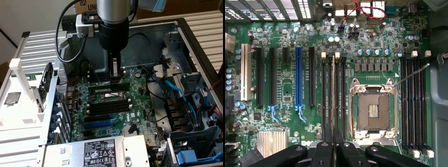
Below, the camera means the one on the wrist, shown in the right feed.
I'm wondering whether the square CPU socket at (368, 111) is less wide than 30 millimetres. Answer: nope
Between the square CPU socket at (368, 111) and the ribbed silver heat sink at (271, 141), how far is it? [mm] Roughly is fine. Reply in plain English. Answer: 158 millimetres or so.
